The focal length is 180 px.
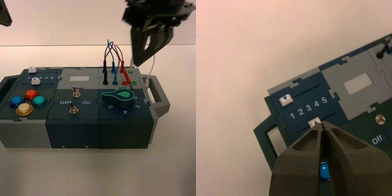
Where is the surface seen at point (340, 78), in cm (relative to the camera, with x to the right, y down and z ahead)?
(8.2, -3.4, 30.8)

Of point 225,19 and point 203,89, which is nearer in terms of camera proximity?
point 203,89

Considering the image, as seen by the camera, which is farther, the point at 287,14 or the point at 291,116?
the point at 287,14

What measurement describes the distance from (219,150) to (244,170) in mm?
65

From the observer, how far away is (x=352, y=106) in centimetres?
29.4

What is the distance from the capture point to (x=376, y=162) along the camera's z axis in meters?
0.071

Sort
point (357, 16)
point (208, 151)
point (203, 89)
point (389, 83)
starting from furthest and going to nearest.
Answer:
point (357, 16), point (203, 89), point (208, 151), point (389, 83)

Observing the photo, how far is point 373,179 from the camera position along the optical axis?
2.62 inches

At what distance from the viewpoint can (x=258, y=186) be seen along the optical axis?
347 millimetres

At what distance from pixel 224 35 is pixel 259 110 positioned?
0.203 metres

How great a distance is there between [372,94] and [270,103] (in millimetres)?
176

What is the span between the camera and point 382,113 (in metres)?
0.290

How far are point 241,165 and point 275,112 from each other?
145 millimetres

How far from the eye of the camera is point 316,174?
70 millimetres

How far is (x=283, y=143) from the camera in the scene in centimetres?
35.8

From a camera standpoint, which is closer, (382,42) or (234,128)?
(382,42)

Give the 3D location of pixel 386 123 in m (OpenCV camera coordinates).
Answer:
(0.157, 0.043, 0.285)

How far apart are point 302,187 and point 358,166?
0.079 ft

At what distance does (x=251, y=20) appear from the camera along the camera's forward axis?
0.443m

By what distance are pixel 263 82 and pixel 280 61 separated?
0.204ft

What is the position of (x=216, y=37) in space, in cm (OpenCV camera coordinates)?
(-18.0, -14.2, 43.4)

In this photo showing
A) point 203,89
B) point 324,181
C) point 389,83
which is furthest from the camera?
point 203,89

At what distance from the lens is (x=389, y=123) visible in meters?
0.285
